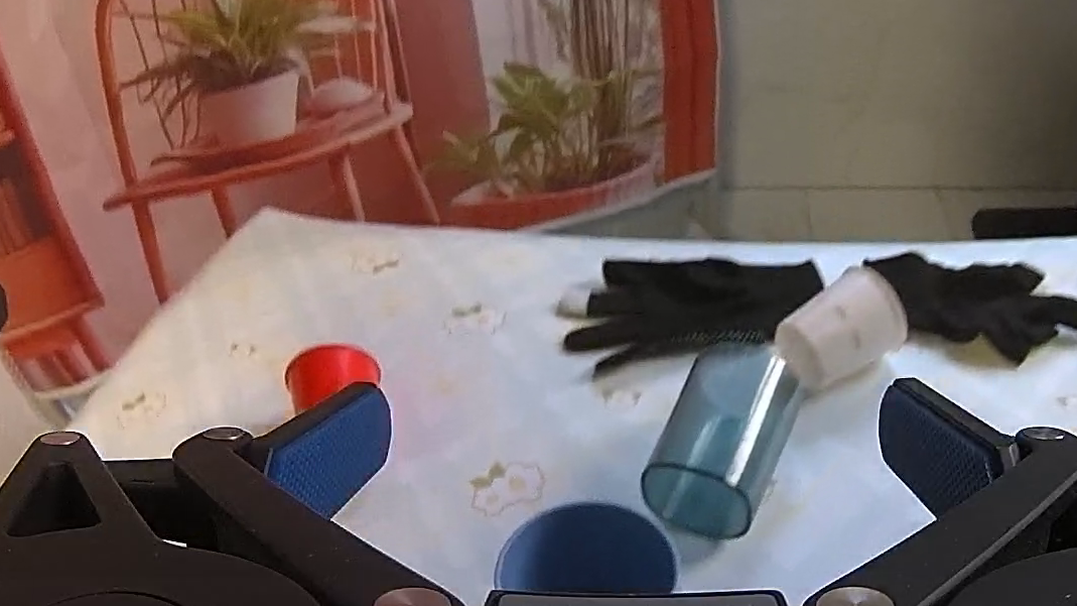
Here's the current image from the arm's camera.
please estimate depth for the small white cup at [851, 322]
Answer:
0.456 metres
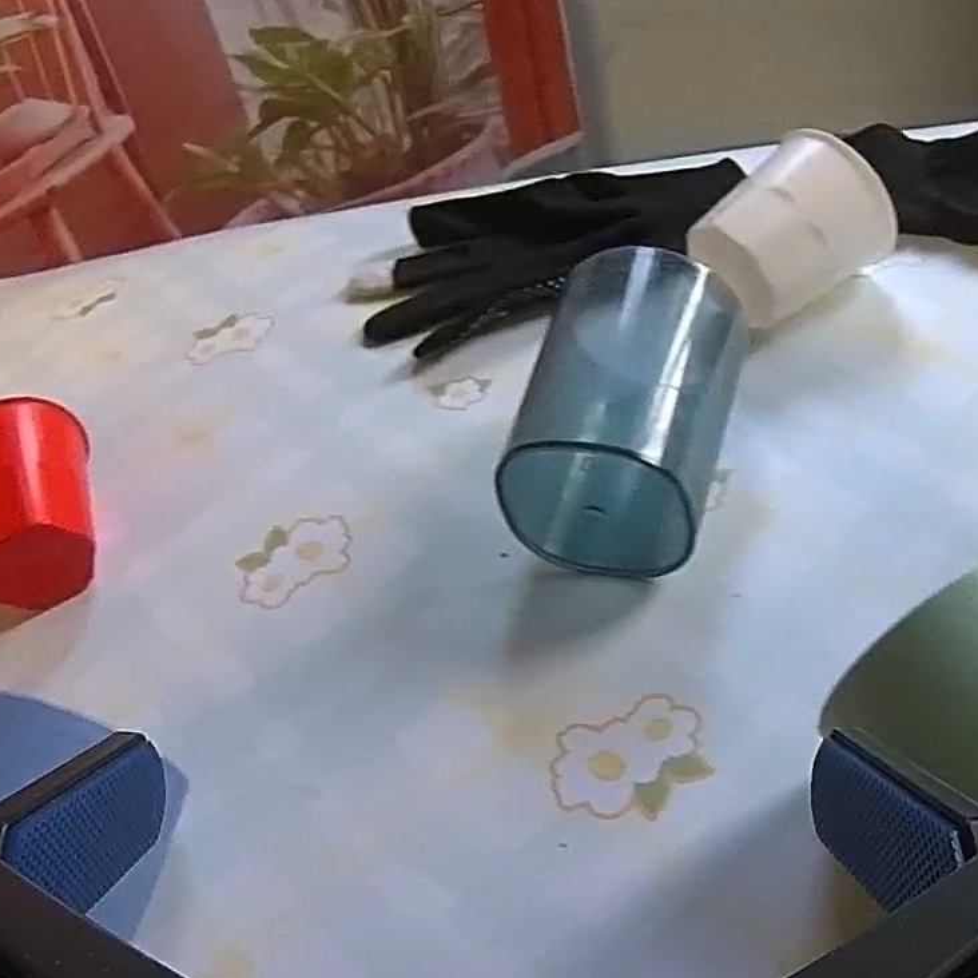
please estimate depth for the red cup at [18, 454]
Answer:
0.361 metres
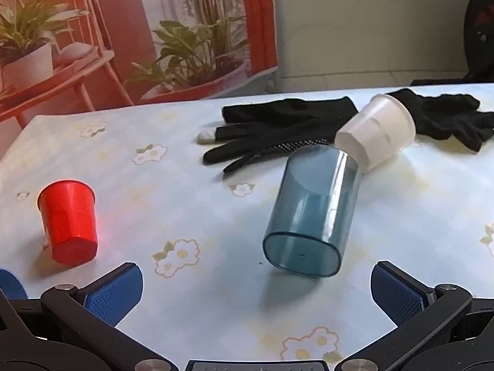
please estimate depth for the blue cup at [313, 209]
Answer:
0.260 metres
